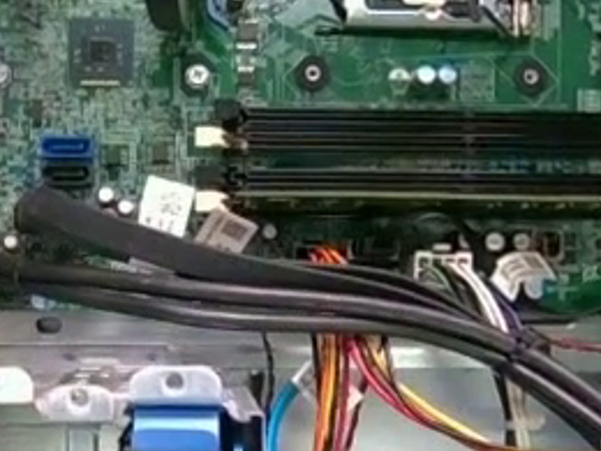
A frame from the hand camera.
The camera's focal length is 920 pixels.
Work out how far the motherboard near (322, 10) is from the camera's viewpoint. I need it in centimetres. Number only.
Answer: 32.5
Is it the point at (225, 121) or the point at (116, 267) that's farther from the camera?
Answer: point at (225, 121)
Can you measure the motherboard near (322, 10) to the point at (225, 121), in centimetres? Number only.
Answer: 5.7
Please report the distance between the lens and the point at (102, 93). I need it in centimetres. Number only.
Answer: 31.3
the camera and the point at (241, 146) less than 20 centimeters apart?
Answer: no
